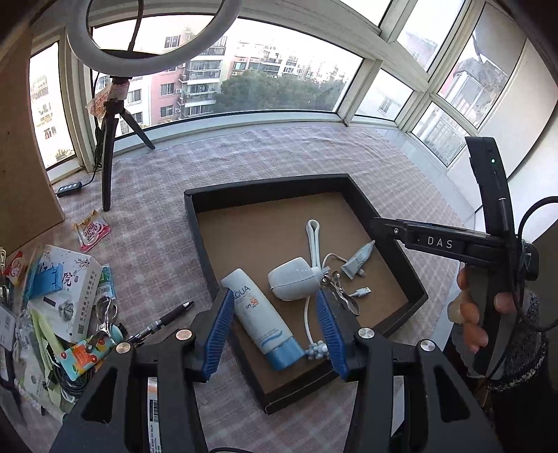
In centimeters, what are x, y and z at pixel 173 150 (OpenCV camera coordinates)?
(-22.6, -18.9, 40.8)

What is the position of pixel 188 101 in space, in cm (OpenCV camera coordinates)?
(-21.1, -32.6, 41.3)

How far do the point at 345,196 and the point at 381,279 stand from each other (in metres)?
0.203

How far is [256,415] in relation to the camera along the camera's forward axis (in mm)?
200

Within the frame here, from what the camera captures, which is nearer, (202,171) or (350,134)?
(202,171)

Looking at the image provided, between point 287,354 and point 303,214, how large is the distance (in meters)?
0.256

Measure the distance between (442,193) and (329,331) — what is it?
1059 millimetres

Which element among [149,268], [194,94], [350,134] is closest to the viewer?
[149,268]

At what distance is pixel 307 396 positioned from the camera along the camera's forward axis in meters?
0.230

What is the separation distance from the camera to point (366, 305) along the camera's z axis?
0.333m

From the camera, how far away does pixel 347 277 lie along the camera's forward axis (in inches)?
13.93

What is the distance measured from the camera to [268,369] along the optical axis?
0.240 meters

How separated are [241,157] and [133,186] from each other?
241mm

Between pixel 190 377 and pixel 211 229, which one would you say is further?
pixel 211 229

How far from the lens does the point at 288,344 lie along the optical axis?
239mm

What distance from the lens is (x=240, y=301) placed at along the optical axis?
263 mm

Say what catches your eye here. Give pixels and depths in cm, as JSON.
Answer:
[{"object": "pen", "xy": [161, 321], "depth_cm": 22.5}, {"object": "checked worktop", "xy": [279, 150], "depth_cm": 51.3}]

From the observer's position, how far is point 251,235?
1.138ft
